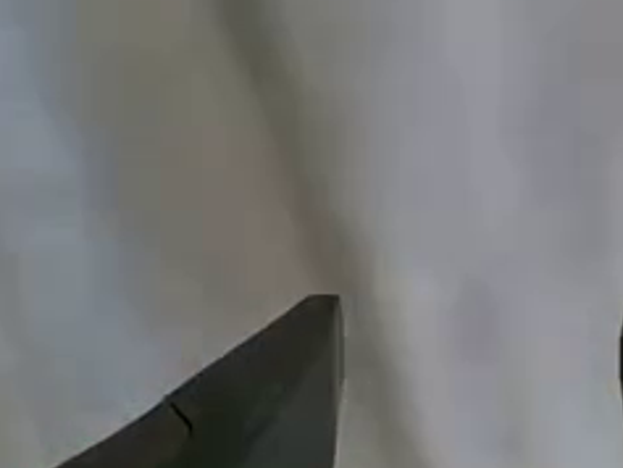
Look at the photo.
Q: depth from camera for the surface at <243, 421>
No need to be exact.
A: Around 7 cm.
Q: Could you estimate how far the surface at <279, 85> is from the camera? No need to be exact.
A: Around 14 cm.
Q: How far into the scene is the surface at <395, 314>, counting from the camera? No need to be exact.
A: Around 15 cm.
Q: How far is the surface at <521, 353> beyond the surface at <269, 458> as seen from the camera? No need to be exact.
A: Around 9 cm.
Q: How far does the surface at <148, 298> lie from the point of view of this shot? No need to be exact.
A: Around 14 cm.
